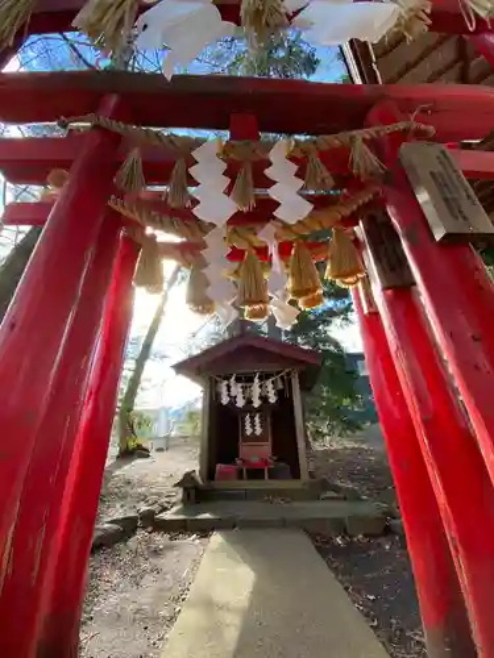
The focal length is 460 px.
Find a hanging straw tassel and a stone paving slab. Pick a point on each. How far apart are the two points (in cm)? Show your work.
Hanging straw tassel: pixel (304, 278), depth ≈ 181.8 cm
Stone paving slab: pixel (277, 516), depth ≈ 445.9 cm
Gap in the image plane ≈ 201.7 cm
Depth gap = 445.9 − 181.8 = 264.1 cm
Total distance = √(gap in the image plane² + depth gap²) = √(201.7² + 264.1²) = 332.3 cm
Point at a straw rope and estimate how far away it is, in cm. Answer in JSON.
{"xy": [245, 145], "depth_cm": 153.4}
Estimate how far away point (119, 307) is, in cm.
205.7
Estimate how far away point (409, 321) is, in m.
1.626
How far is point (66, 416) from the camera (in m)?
1.686
